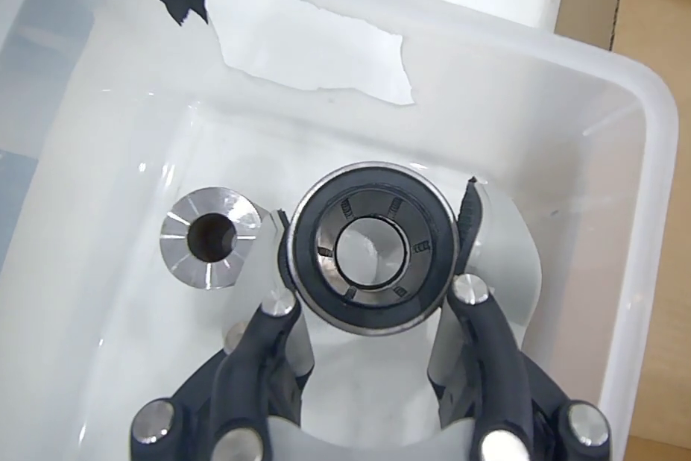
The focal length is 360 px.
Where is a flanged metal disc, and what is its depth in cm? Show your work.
Pixel: (209, 230)
Opposite edges: (185, 282), (227, 189)
Size in the image = √((227 - 185)² + (282 - 189)²) = 102 px
Physical size ≈ 3.7 cm
Depth = focal length × physical size / size in the image = 360 × 3.7 / 102 = 13.1 cm
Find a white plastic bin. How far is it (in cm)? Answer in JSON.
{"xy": [83, 112], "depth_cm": 13.1}
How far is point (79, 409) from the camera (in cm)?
16.3
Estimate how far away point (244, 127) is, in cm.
18.9
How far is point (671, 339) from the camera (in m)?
0.189
